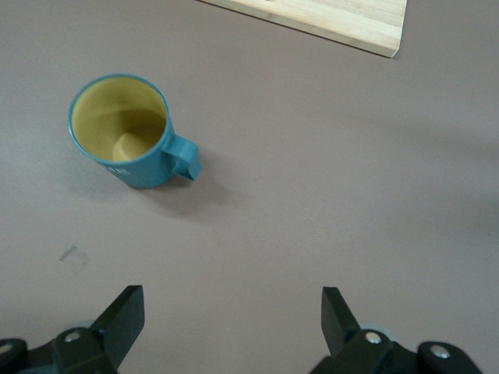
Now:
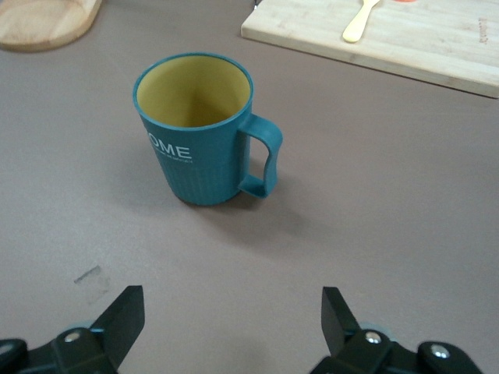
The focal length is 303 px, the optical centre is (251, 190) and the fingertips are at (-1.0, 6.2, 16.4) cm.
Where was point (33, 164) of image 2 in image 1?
out of view
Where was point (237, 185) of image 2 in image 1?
[171, 171]
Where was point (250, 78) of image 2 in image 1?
[163, 95]
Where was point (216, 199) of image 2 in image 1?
[155, 184]
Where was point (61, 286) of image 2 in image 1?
[50, 264]
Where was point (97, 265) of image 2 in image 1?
[74, 244]
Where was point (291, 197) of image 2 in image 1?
[217, 171]
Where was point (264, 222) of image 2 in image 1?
[196, 196]
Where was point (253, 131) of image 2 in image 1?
[173, 150]
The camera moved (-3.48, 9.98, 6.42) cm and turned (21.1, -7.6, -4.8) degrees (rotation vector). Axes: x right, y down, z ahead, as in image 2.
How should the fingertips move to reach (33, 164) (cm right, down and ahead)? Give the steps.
Same point in image 1: out of view, so can't triangulate
Depth by eye ≈ 29.0 cm
Right of the camera ≈ -21.1 cm
Down from the camera ≈ -2.5 cm
Offset = (right, down, depth) − fingertips = (-21.1, -2.5, 29.0) − (-1.0, 6.2, 16.4) = (-20.1, -8.7, 12.6) cm
If I closed now, would that point be between the fingertips? no
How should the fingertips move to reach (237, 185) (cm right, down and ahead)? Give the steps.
Same point in image 1: (171, 171)
Lens distortion: small
Corrected for the turn = (171, 171) rotated by (-21.1, 7.6, 4.8) degrees = (208, 279)
Disparity in y = 279 − 185 = 94 px
Pixels from centre = 279 − 190 = 89 px
Depth = (focal length × move down − pixels from centre × move ahead) ÷ disparity = (303 × 9.98 − 89 × 6.42) ÷ 94 = (3023.94 − 571.38) ÷ 94 = 2452.56 ÷ 94 = 26.1 cm
Right of the camera = (x − centre x) × depth ÷ focal length = (237 − 251) × 26.1 ÷ 303 = -1.2 cm
Down from the camera = (y − centre y) × depth ÷ focal length = (185 − 190) × 26.1 ÷ 303 = -0.4 cm
Offset = (right, down, depth) − fingertips = (-1.2, -0.4, 26.1) − (-1.0, 6.2, 16.4) = (-0.2, -6.6, 9.7) cm
If I closed now, would that point be between the fingertips? no
